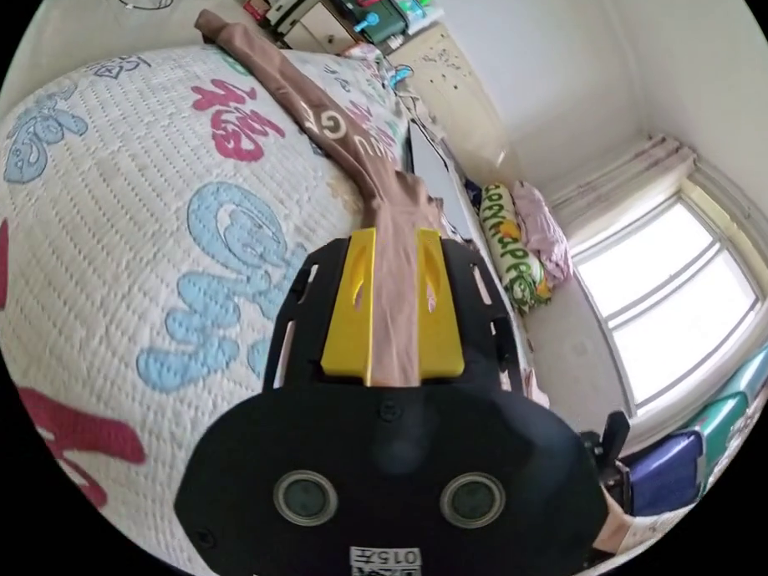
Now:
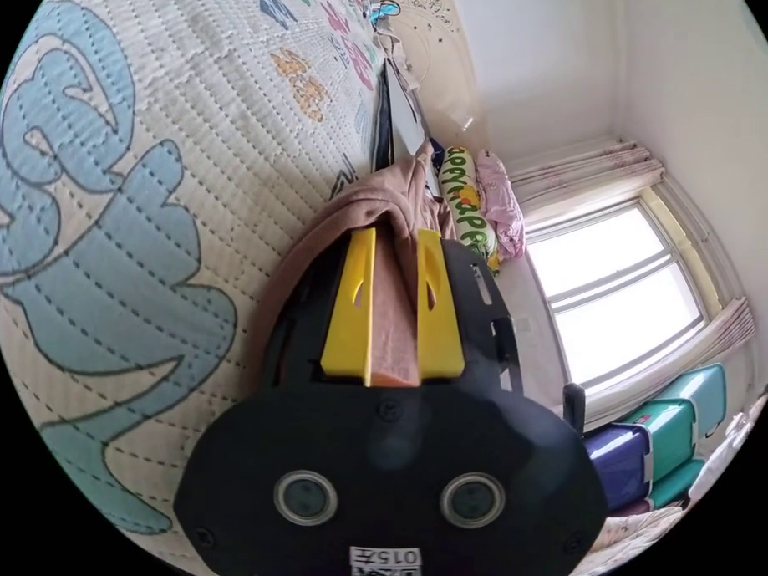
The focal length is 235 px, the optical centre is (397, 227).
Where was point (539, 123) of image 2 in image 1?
[567, 142]
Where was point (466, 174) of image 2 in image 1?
[505, 208]
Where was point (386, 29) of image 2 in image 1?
[405, 91]
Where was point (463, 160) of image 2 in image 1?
[500, 196]
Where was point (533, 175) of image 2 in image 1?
[572, 196]
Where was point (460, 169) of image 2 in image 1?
[498, 204]
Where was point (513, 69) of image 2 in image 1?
[530, 97]
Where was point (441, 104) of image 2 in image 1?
[471, 145]
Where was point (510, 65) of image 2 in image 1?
[526, 94]
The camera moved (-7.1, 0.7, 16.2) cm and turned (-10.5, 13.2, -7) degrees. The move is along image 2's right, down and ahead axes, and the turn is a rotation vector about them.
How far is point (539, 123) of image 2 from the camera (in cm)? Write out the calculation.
Match in image 1: (567, 142)
Lens distortion: too large to triangulate
Estimated depth ≈ 247.7 cm
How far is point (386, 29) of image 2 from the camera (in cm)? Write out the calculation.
Match in image 1: (405, 91)
Lens distortion: too large to triangulate
Estimated depth ≈ 137.8 cm
